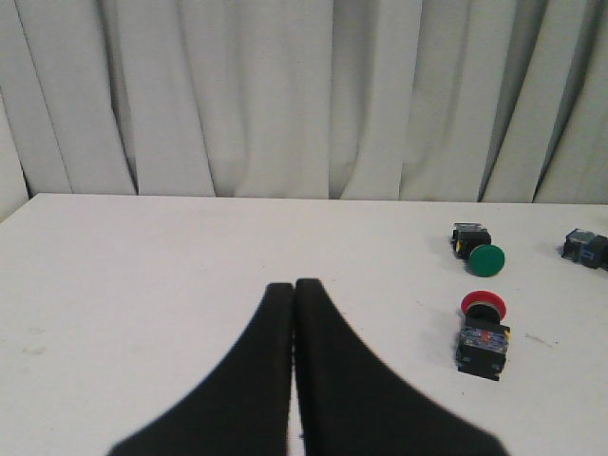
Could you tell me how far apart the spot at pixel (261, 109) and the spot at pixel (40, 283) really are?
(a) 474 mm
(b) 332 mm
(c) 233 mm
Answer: b
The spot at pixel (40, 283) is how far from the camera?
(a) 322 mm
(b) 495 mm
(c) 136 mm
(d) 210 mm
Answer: b
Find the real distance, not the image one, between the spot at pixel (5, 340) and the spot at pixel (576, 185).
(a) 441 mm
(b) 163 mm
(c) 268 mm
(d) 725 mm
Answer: d
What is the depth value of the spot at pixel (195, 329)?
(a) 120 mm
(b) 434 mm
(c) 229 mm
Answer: b
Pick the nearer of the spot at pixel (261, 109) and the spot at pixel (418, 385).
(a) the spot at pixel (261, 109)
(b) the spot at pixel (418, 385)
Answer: b
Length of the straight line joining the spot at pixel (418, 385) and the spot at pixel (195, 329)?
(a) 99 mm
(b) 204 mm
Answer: b
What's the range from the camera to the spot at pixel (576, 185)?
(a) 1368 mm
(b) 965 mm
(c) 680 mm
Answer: c
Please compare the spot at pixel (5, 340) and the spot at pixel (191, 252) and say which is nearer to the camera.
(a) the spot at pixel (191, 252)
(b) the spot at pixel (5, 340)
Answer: b
